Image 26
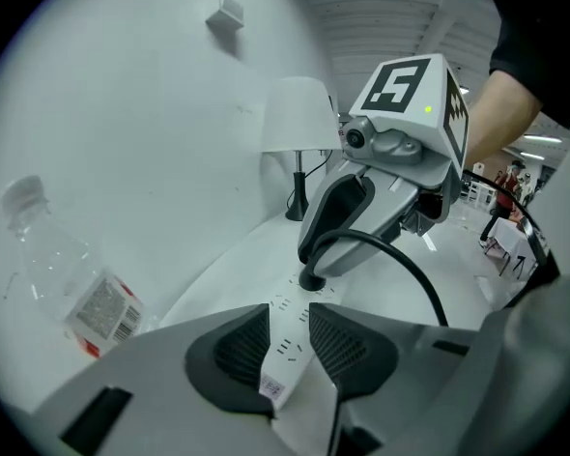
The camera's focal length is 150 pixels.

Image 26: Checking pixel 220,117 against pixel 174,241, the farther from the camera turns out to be pixel 220,117.
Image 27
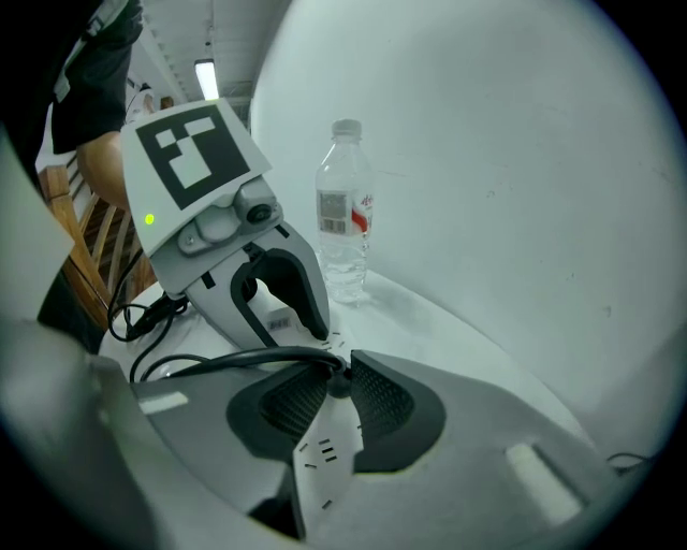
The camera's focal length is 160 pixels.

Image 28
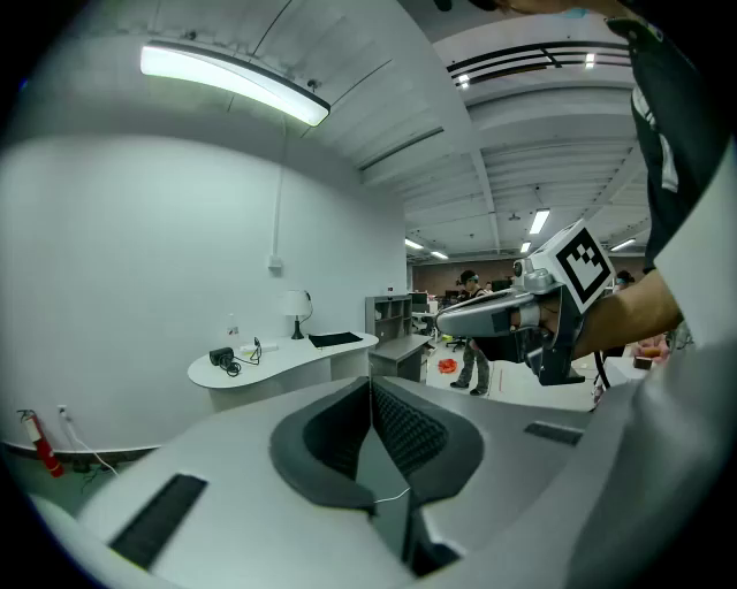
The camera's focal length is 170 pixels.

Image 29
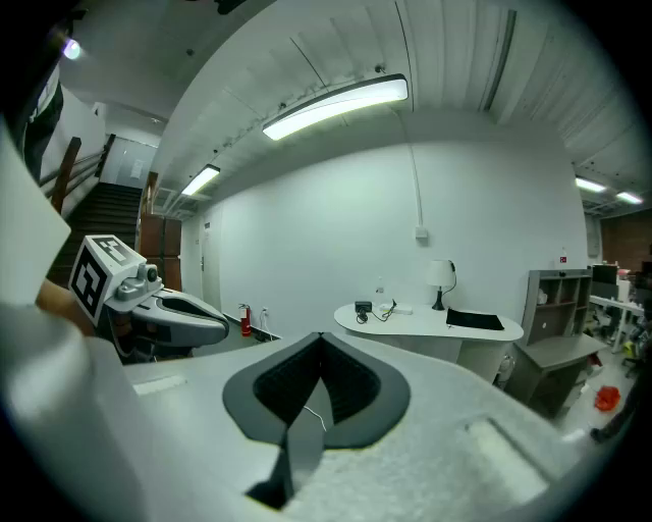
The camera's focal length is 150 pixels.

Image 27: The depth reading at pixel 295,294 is 6 in.
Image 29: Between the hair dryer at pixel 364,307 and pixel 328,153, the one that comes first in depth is the hair dryer at pixel 364,307.
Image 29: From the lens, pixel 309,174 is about 62 in away.
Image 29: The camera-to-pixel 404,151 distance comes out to 44 in.
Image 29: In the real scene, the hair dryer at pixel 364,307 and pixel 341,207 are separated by 36 in, point to point.
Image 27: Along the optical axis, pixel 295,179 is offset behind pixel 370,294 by 15 in.
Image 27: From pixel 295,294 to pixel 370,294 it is 6 in.
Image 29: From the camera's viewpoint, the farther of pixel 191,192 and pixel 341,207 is pixel 191,192.
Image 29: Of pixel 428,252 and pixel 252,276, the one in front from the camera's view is pixel 428,252.
